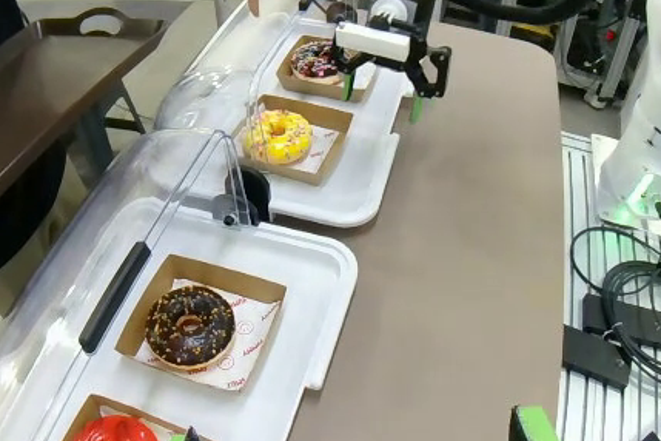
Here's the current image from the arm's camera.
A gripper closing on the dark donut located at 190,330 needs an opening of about 3.5 inches.
